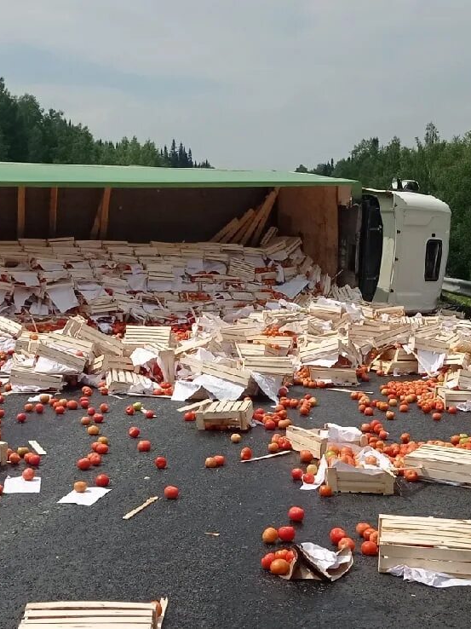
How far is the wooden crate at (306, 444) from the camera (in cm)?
687.5
